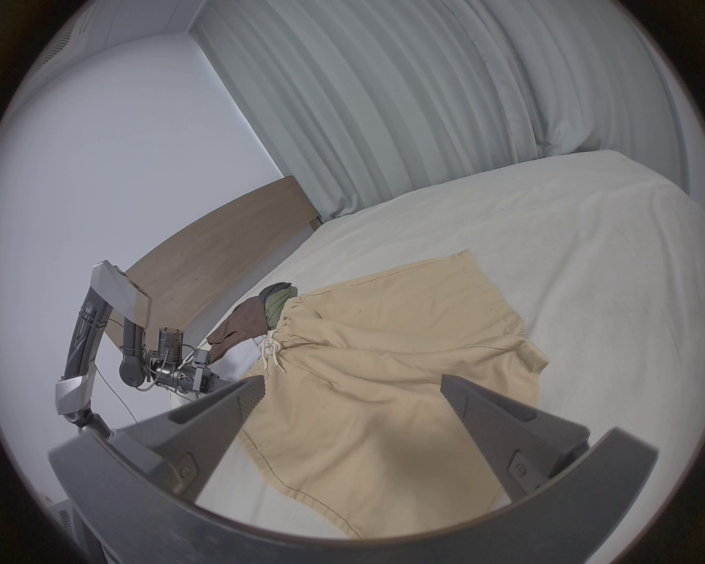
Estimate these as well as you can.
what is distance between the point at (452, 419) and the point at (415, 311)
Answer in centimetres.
It's about 17.0 centimetres.
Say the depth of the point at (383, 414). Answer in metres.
It's 0.190 metres away.
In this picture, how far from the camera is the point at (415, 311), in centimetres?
Its depth is about 29.4 centimetres.
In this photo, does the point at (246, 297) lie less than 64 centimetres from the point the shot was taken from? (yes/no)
No
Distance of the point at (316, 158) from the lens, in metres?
About 1.140 metres.
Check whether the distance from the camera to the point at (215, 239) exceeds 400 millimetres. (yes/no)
Yes
